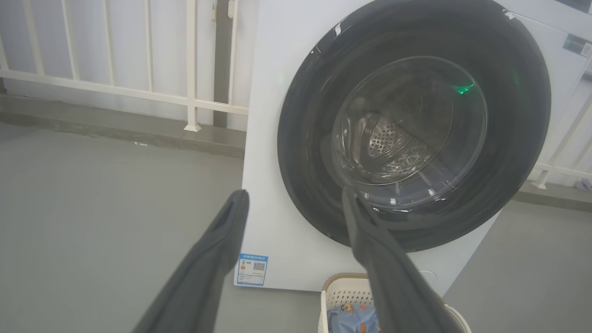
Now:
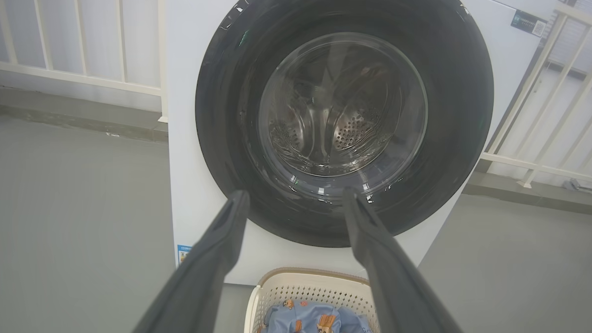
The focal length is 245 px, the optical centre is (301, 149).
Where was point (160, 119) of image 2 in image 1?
[186, 127]
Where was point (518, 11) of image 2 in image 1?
[569, 35]
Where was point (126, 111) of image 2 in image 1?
[151, 120]
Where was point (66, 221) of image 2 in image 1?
[113, 232]
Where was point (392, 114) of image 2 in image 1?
[450, 127]
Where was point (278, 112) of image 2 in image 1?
[345, 127]
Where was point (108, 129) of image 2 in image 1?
[135, 138]
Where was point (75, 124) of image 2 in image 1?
[102, 134]
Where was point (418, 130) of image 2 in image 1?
[477, 143]
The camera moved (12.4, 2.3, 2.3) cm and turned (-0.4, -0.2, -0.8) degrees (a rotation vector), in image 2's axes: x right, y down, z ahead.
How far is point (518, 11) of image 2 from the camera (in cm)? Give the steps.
In image 1: (569, 35)
Lens distortion: too large to triangulate
Depth ≈ 34.7 cm
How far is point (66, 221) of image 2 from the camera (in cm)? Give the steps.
In image 1: (113, 232)
Lens distortion: too large to triangulate
Depth ≈ 64.8 cm
